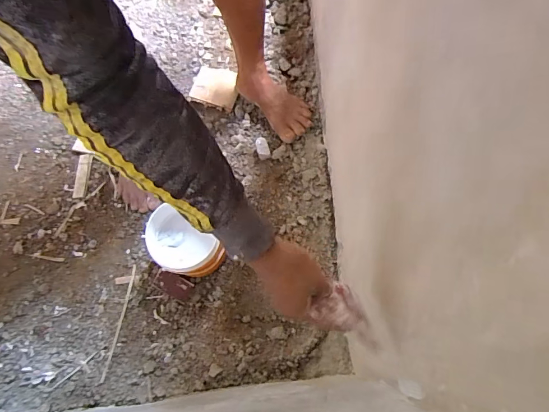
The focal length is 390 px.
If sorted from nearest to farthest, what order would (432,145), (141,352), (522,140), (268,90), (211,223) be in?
(522,140)
(432,145)
(211,223)
(141,352)
(268,90)

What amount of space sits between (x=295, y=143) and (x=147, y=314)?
1.777ft

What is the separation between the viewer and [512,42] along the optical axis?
248 millimetres

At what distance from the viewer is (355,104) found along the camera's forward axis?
0.656m

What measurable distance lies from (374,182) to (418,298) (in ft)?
0.655

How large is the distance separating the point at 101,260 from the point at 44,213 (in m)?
0.202

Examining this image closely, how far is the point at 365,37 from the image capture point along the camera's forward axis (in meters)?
0.578

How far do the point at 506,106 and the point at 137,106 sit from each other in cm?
28.0

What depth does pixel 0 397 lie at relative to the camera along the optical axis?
783 mm

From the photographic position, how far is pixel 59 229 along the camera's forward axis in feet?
3.064

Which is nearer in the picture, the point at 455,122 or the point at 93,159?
the point at 455,122

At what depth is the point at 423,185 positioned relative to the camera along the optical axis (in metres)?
0.379

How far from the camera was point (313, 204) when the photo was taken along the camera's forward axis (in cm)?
93.5

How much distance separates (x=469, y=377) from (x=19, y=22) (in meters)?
0.406

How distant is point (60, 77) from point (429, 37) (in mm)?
320

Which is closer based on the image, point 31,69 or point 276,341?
point 31,69

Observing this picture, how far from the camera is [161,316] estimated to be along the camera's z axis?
2.845 ft

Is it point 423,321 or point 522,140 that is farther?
point 423,321

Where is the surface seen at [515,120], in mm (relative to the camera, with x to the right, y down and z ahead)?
(146, -51, 243)

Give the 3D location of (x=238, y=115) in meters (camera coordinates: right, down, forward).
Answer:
(-0.096, -0.237, 1.027)

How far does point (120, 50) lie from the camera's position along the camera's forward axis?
0.297m

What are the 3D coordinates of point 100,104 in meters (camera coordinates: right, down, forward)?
(-0.146, -0.084, 0.321)

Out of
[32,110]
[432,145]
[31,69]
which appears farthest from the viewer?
[32,110]
